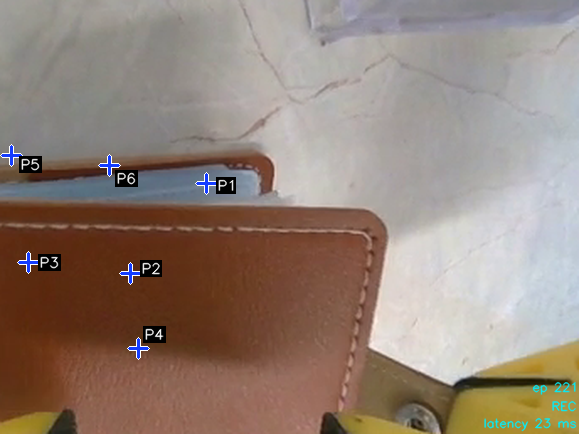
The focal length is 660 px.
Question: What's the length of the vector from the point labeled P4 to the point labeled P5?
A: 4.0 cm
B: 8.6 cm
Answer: A

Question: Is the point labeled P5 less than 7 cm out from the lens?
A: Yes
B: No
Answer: B

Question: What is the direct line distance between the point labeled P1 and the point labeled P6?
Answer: 1.8 cm

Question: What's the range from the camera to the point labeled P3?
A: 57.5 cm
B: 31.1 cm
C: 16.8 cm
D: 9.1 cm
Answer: D

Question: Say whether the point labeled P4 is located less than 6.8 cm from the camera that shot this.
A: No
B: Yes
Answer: A

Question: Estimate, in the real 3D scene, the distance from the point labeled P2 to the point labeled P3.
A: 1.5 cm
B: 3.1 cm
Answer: A

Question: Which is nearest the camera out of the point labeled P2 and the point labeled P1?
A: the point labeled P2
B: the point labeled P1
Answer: A

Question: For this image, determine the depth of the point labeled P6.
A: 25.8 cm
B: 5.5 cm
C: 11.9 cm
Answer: C

